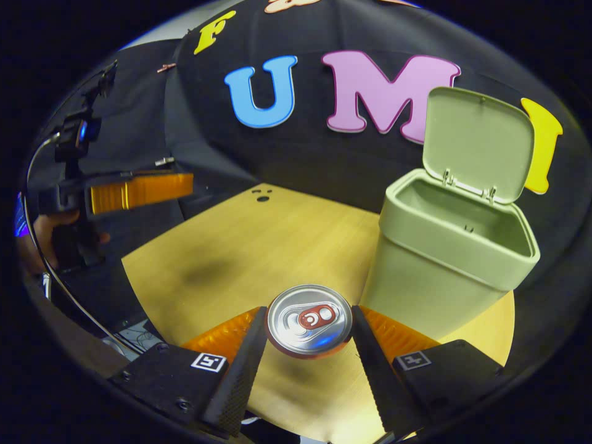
Query: Depth reading at the garbage bin located at 437,271? Use centimeters. Roughly is fine.
Result: approximately 16 cm
Query: From the point at 426,285, how far is the point at 417,304? Use centimeters. Roughly is fine.
Result: approximately 4 cm
Query: Is it more than 6 cm from the camera to the pop can located at 309,320? Write 1 for yes and 0 for no.
Result: 1
Query: Where along the depth axis is the desktop located at 258,246, counting from the camera? Use centimeters. Roughly is fine.
Result: approximately 55 cm
Query: I'm wondering how far the point at 192,249 is from the pop can located at 309,320. Use centimeters. Roughly is fine.
Result: approximately 55 cm
Query: camera to the point at 234,350 distance pls
Use centimeters. Roughly is fine.
Result: approximately 7 cm
Query: How far is the point at 192,249 from me, looking through this camera? Use centimeters. Roughly is fine.
Result: approximately 54 cm
Query: If you measured from the camera, how much farther would the point at 392,101 be than the point at 435,301? Use centimeters. Roughly is fine.
Result: approximately 19 cm
